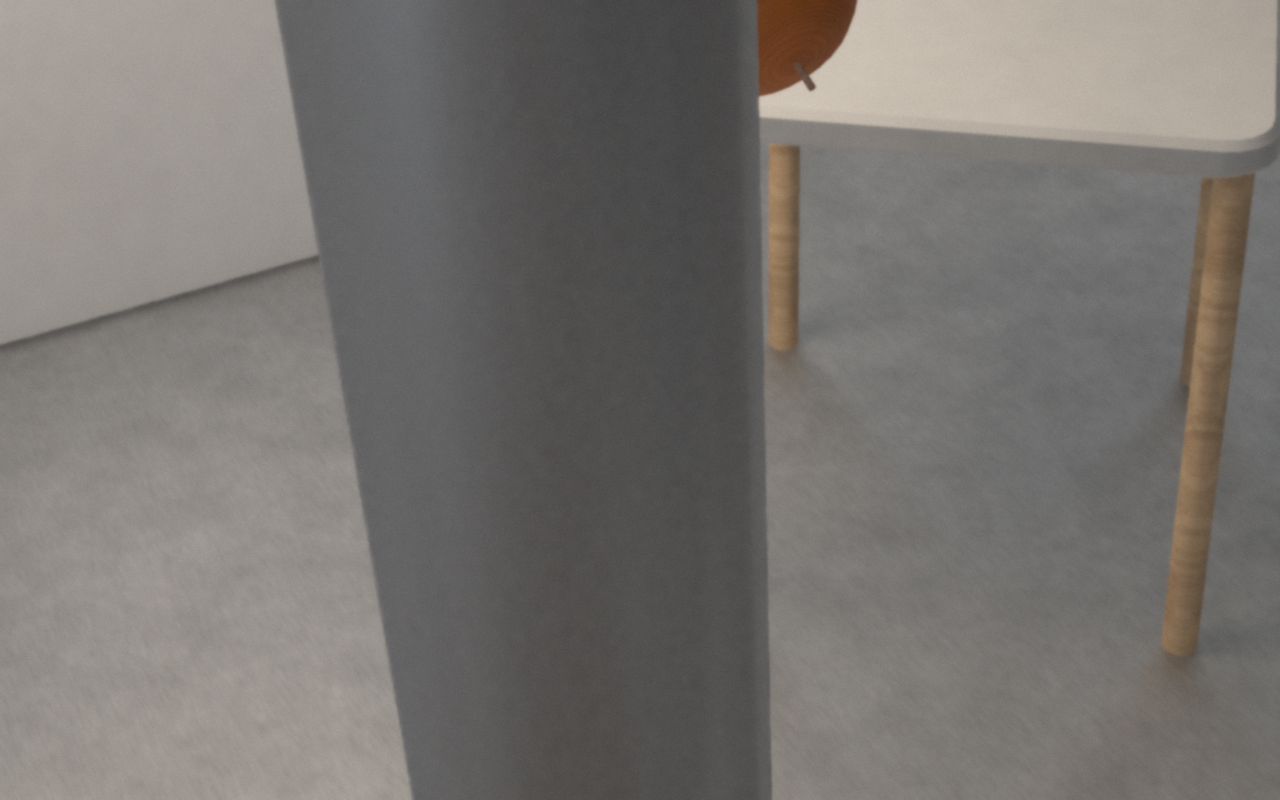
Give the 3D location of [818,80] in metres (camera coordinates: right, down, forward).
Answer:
(0.129, -0.231, 1.869)

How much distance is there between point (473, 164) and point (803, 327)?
2.10 m

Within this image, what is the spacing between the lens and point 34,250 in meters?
2.42

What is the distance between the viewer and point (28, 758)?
1974mm

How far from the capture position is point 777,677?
2029 mm

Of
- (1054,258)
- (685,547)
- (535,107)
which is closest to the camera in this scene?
(535,107)

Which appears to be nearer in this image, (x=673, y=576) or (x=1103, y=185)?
(x=673, y=576)

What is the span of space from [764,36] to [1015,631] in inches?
53.12

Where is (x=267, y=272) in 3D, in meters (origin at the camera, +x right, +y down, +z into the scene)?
(-0.368, -0.126, 2.554)

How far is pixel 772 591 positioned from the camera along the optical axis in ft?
6.95

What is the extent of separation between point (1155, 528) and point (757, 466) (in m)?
1.79

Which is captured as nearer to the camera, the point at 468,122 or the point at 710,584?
the point at 468,122

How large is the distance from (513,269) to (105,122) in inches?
82.24

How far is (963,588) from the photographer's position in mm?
2114

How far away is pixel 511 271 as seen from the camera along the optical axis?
1.207ft

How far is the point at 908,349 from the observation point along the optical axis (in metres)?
2.41

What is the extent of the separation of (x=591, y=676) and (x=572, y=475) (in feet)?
0.15

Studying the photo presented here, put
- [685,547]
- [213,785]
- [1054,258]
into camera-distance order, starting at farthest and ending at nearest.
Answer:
[1054,258]
[213,785]
[685,547]

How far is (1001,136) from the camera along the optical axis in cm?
180.7

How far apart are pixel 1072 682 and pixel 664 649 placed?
1.63m

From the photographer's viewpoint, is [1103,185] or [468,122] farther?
[1103,185]

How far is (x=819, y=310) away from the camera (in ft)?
8.10

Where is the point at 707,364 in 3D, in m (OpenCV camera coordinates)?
(0.010, -0.005, 0.396)
